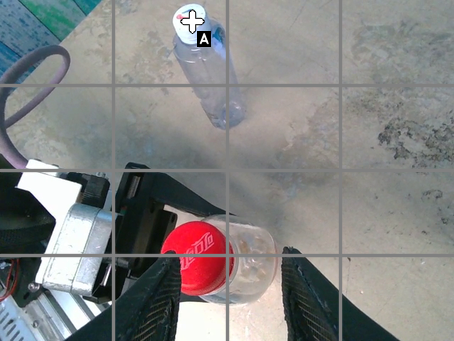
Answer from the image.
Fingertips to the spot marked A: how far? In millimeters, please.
224 millimeters
